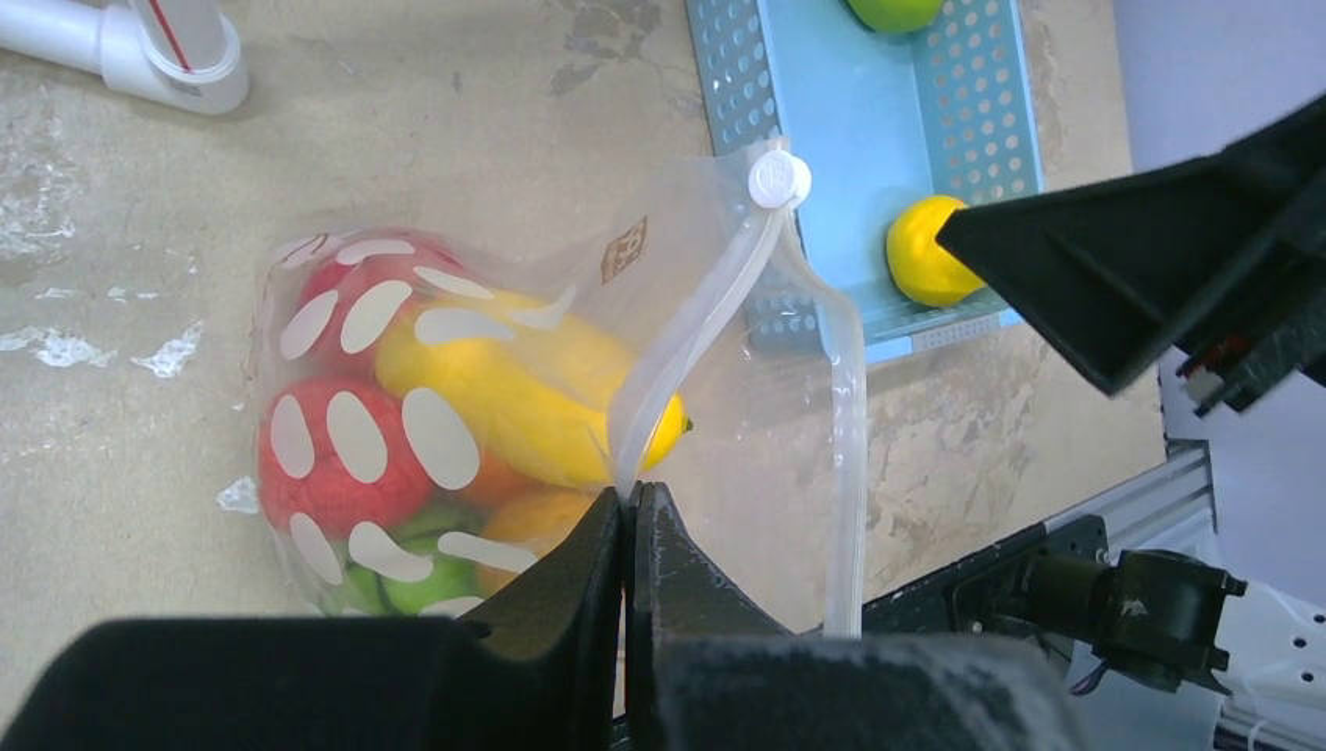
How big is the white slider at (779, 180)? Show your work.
Real size ≈ 1.7 cm
Edge pixels: (779, 149), (779, 208)
Size in the image = 208 - 149 = 59 px
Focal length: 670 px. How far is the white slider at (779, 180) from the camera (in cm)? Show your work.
Depth = focal length · real size / size in the image = 670 · 1.7 / 59 = 19.3 cm
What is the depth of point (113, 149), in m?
0.29
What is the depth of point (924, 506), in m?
0.52
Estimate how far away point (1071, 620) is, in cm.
50.4
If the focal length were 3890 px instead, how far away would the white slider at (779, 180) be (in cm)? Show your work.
Depth = focal length · real size / size in the image = 3890 · 1.7 / 59 = 112.1 cm
